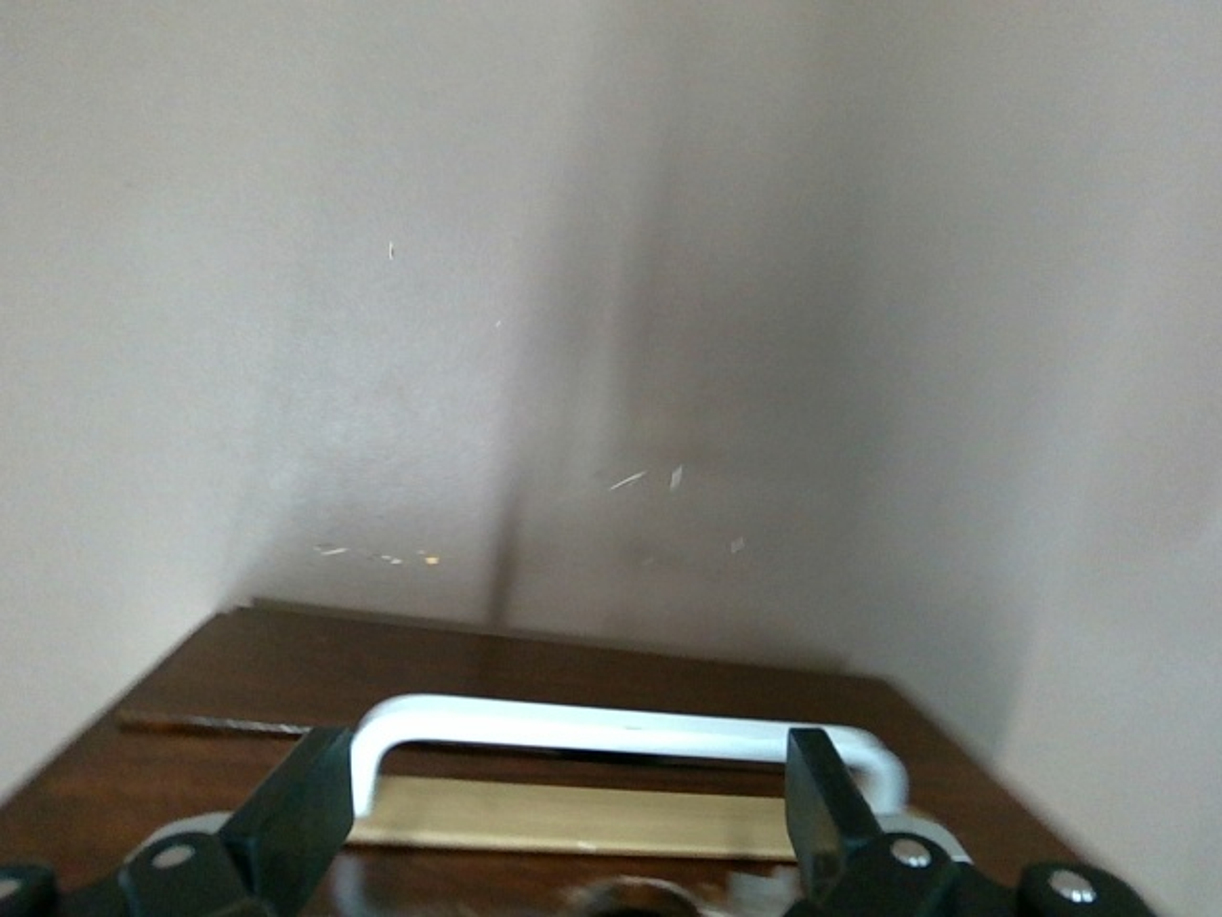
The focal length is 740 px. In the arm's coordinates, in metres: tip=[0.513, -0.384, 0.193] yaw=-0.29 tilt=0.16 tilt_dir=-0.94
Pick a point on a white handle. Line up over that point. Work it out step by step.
White handle: at (413, 717)
Spot straight below the gripper: (542, 519)
Offset right in the picture ~ -0.041 m
Offset up in the picture ~ -0.014 m
Picture right, in the arm's axes = (cos(yaw), sin(yaw)) = (cos(-0.29), sin(-0.29)) = (0.958, -0.286)
Picture up, in the arm's axes = (-sin(yaw), cos(yaw)) = (0.286, 0.958)
Move = offset right * picture right + offset up * picture up = -0.041 * (0.958, -0.286) + (-0.014) * (0.286, 0.958) = (-0.043, -0.002) m
Target = tip + move = (0.513, -0.384) + (-0.043, -0.002) = (0.470, -0.386) m
Distance to move = sqrt((-0.043)**2 + (-0.002)**2) = 0.043 m
Lined up before the move (within 0.02 m)? 0.043 >= 0.02, so no
